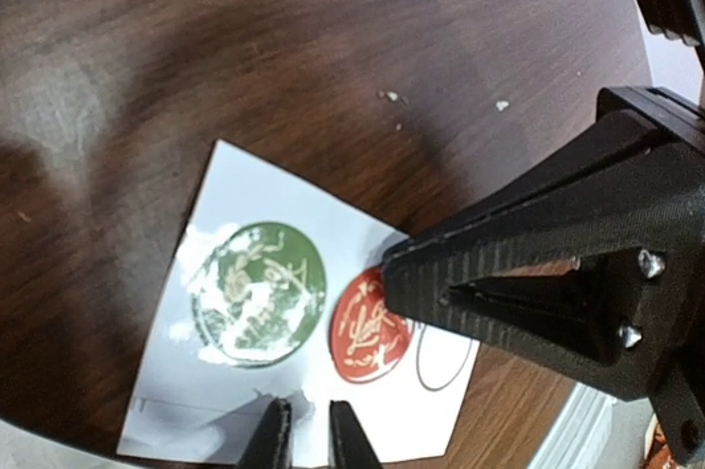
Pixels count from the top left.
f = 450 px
### Camera distance of the round red sticker at <363, 331> in cm? Answer in a sentence.
It's about 11.0 centimeters away.

### How far is the small white glossy card at <217, 195> from where the picture was taken in cm? Tell me briefly.
Around 8.8 centimeters.

### Determine the left-right offset of the small white glossy card at <217, 195> from the fingertips. (in cm) Tell me briefly.
1.9 centimeters to the left.

### Is the round green sticker at <257, 292> on the gripper's line, within 5 centimeters? (yes/no)
Yes.

### pointing line of jaws within 3 centimeters of the round red sticker at <363, 331>
(yes/no)
Yes.

### If we only count the gripper's forward direction, how far is the round green sticker at <257, 292> from the fingertips in cm? Tell me briefly.
1.2 centimeters or so.

